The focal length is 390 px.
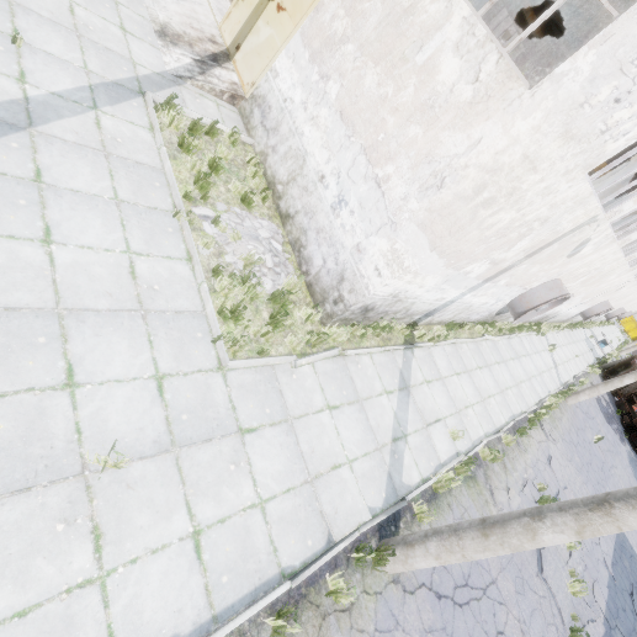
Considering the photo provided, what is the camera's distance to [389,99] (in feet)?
24.1

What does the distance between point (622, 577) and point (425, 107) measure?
16.7 meters

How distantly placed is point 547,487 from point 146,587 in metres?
11.7

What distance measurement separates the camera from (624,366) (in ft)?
96.7

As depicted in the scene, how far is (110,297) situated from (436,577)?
7.28 metres

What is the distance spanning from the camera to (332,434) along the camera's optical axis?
7159 mm

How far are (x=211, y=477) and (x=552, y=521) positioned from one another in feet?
14.4

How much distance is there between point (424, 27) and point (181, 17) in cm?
706

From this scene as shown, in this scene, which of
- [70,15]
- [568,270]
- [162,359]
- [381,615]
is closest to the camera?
[162,359]

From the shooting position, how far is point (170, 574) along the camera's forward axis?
178 inches

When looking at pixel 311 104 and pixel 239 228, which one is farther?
pixel 311 104

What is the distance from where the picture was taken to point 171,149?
7.94 meters

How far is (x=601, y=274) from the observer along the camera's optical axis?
15437 millimetres

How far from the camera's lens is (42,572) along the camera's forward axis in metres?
3.88

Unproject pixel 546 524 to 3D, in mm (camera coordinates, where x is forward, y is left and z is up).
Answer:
(4857, -2903, -2598)

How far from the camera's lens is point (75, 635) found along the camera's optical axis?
3.83m

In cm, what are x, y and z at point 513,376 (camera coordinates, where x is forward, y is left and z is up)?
(1539, -788, -231)

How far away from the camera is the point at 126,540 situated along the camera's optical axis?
4411 mm

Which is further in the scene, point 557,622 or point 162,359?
point 557,622

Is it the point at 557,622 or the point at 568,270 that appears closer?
the point at 557,622

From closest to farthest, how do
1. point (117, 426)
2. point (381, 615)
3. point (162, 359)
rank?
point (117, 426) < point (162, 359) < point (381, 615)

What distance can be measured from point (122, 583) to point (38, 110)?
664cm

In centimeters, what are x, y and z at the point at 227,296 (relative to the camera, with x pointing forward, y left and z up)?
(693, 154, 40)
